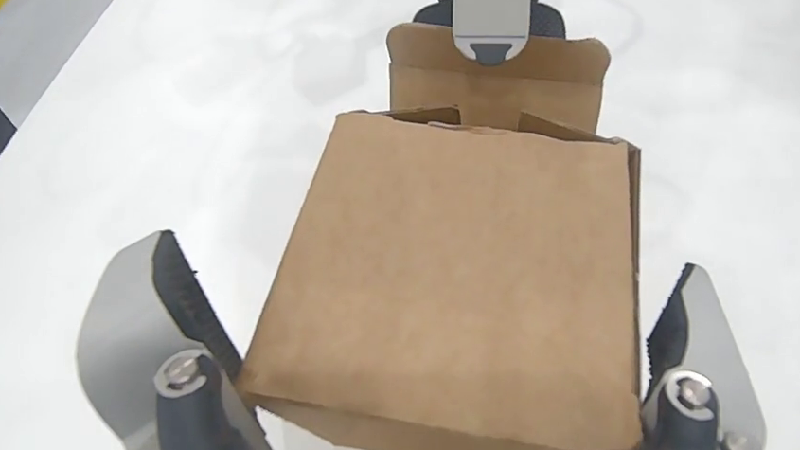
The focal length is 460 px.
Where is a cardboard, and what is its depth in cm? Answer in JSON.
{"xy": [451, 309], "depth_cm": 9.6}
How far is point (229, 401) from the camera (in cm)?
8.2
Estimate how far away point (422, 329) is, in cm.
9.4
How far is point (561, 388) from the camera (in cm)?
8.7
